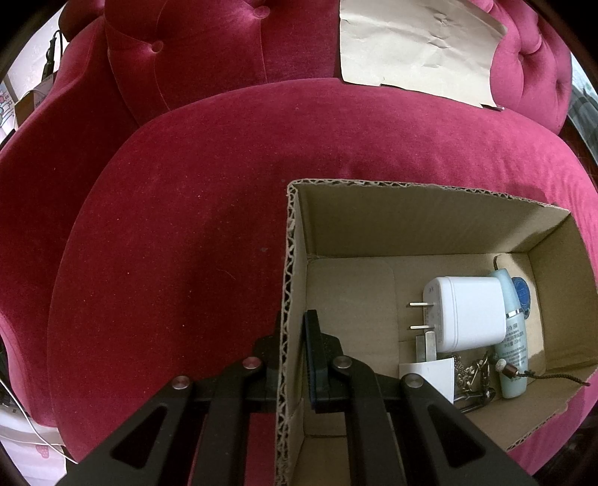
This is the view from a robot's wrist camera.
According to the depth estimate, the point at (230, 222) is 16.9 centimetres from the camera.
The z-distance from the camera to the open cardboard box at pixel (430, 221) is 10.7 centimetres.
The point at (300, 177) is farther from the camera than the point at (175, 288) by 3.2 centimetres.
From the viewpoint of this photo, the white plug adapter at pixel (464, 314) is 9.7 centimetres away.
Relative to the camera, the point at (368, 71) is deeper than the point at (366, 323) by 11.3 centimetres.
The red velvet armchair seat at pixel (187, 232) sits 17.1 centimetres from the camera.
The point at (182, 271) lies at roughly 15.5 centimetres from the camera.
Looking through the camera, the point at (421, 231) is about 11.6 centimetres away.
